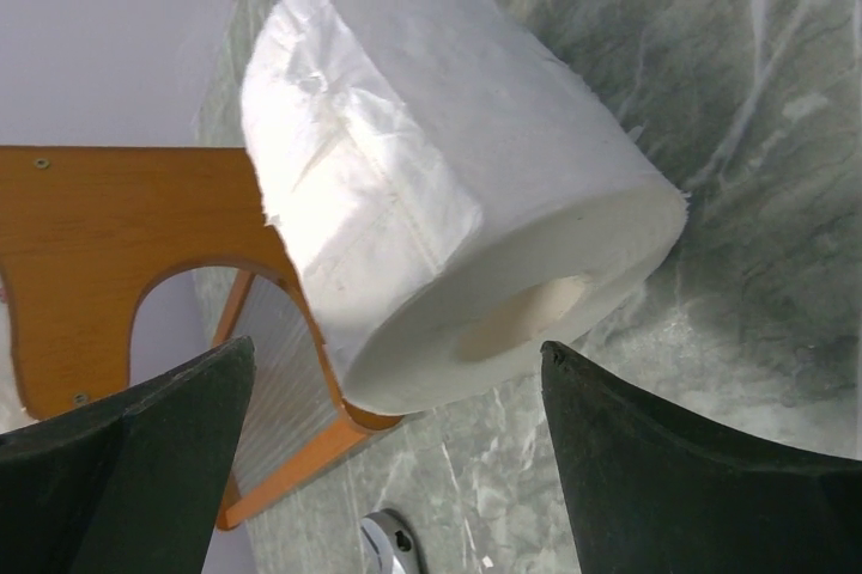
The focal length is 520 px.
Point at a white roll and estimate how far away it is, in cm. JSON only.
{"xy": [477, 214], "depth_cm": 9.7}
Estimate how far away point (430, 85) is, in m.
0.112
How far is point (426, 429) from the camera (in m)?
0.287
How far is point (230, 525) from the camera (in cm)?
63.2
